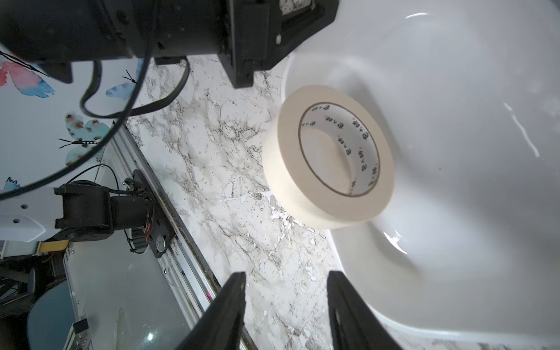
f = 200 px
What's the approach distance from the fingertips to the roll seen at (325,127)? Roughly is fine. Don't use digits. -> ten centimetres
What's the horizontal offset of the roll seen at (325,127) from the tool tip in this view? Roughly is fine. Don't use digits. -> four centimetres right
